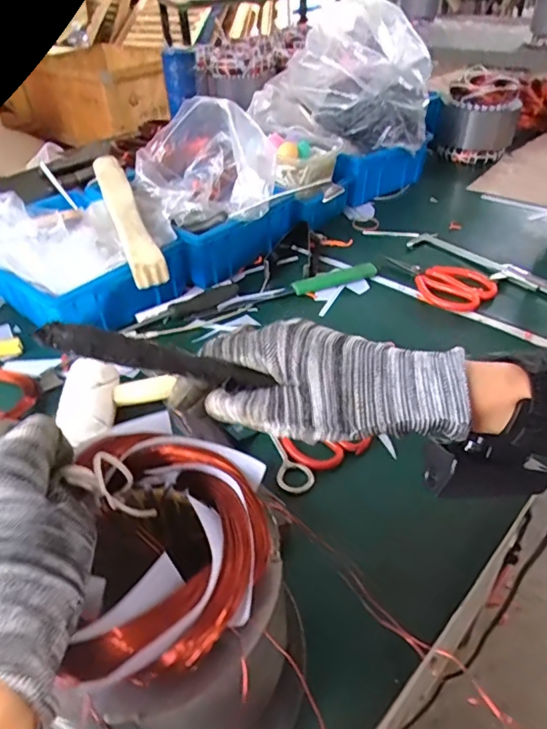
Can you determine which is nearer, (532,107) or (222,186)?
(222,186)

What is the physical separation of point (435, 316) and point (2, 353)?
540 millimetres

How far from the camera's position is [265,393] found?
285 millimetres

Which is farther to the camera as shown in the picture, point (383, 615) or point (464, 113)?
point (464, 113)

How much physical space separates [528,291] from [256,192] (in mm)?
382

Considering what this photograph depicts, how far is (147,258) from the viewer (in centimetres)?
60.0

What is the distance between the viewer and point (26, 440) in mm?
240

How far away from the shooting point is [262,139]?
0.747 meters

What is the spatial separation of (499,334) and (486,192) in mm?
461

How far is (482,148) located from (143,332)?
2.615 ft

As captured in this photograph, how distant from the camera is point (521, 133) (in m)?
1.117

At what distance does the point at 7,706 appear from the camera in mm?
178

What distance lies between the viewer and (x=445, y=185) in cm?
97.8

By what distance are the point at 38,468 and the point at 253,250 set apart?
58.5 cm

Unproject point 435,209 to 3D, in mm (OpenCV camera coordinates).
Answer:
(286, -272, 930)

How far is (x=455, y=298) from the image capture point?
0.685 m

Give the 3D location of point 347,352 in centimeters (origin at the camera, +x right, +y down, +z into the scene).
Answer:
(3.8, -0.6, 27.4)

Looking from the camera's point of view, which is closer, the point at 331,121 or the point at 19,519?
the point at 19,519

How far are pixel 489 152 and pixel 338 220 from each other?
41.9cm

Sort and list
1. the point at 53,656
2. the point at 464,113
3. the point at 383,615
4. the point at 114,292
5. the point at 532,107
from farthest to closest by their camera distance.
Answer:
the point at 532,107, the point at 464,113, the point at 114,292, the point at 383,615, the point at 53,656

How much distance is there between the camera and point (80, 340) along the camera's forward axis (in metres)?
0.247

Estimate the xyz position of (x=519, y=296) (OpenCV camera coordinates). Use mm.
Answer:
(318, -88, 681)

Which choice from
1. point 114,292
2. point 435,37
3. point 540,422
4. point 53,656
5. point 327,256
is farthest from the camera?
point 435,37
